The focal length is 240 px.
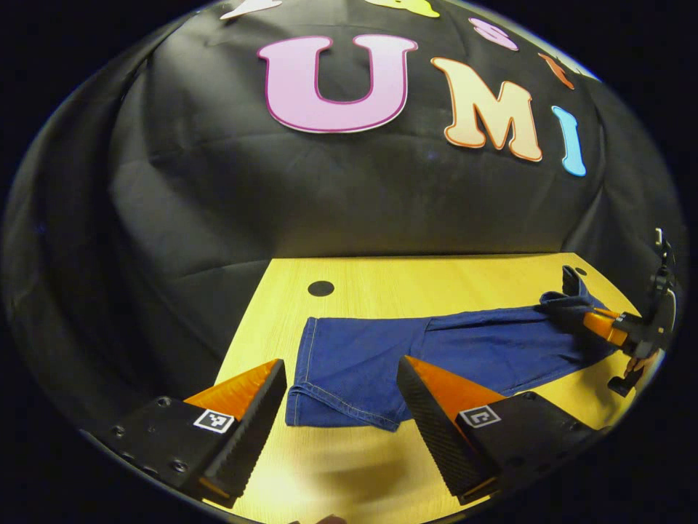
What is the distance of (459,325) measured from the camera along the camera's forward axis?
345 mm

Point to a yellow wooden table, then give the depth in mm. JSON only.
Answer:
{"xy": [377, 280], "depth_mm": 503}

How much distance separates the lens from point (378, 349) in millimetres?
309

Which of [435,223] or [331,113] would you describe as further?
[435,223]

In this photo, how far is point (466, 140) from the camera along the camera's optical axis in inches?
15.98

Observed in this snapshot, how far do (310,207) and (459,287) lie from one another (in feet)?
1.251

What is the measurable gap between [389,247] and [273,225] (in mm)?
287

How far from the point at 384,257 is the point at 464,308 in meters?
0.257

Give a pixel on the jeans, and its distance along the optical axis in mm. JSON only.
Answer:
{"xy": [384, 356], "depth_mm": 296}

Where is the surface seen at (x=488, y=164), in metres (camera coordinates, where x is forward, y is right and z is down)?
(0.439, 0.337, -0.267)

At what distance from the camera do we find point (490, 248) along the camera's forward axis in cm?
58.4

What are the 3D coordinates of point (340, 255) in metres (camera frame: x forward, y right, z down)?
(0.575, -0.021, -0.017)

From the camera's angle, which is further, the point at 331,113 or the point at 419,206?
the point at 419,206

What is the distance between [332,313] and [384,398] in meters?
0.207

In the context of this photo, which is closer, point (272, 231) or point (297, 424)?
point (297, 424)

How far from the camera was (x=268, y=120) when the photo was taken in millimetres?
361

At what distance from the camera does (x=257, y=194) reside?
1.500 feet

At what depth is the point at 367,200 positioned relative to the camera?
48.8cm

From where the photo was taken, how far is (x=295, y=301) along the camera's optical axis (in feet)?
1.437
